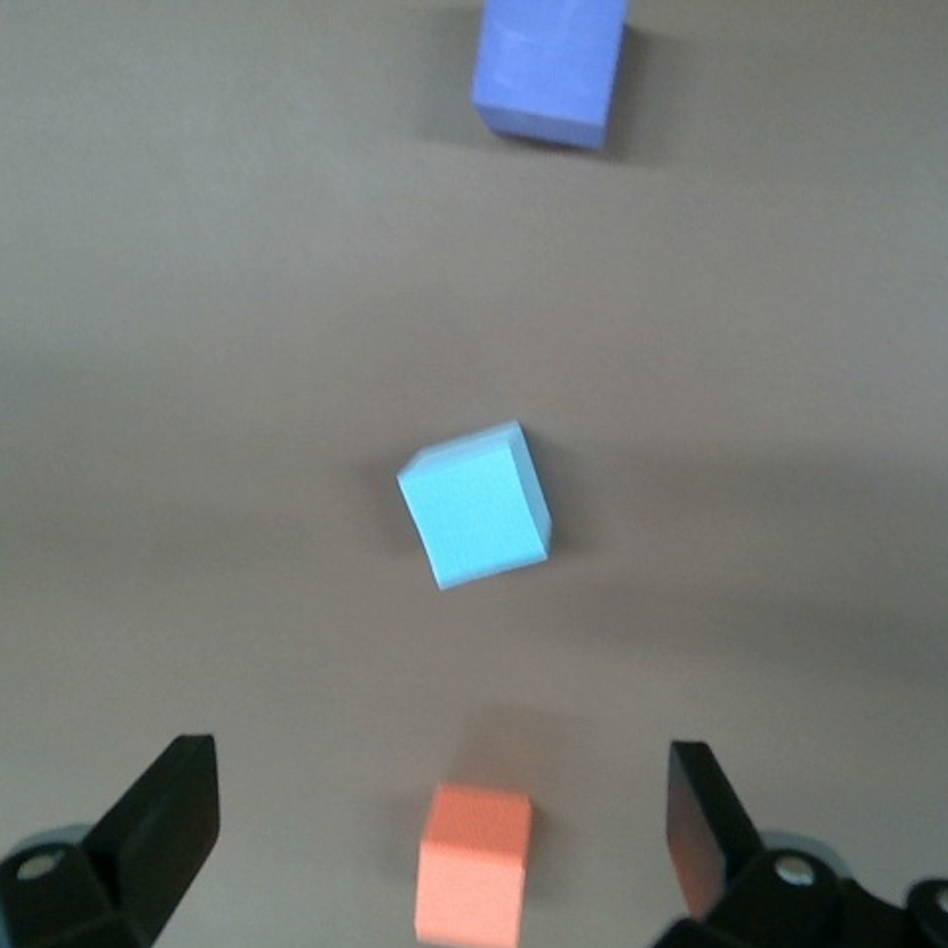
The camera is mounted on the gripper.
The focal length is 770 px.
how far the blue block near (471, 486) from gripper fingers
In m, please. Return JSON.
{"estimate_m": 0.222}
